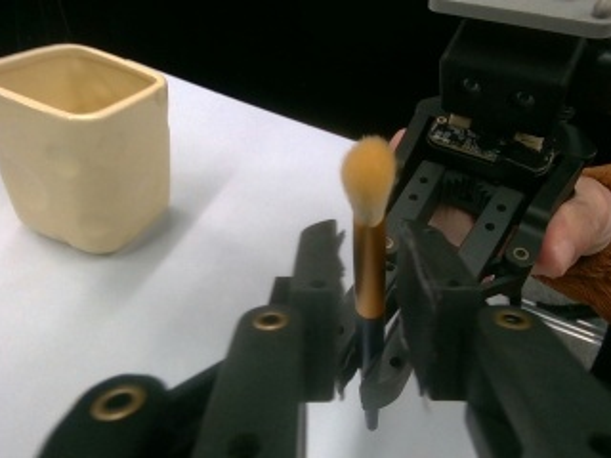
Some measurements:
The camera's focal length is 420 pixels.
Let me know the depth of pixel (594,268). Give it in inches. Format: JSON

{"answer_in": 8.8}

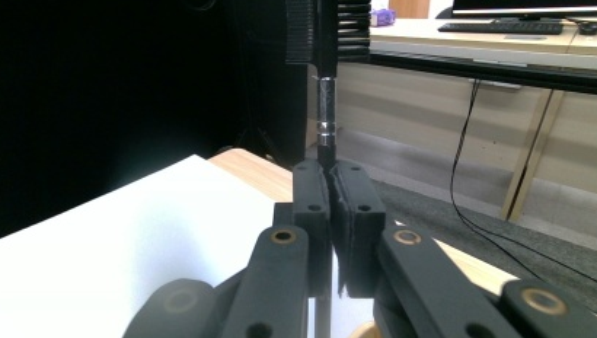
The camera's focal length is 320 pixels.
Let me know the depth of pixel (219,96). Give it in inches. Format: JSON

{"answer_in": 48.8}

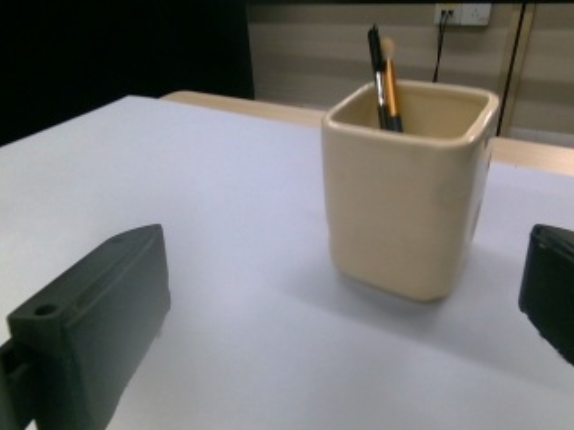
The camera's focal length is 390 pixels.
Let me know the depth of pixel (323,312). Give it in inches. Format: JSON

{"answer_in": 9.5}

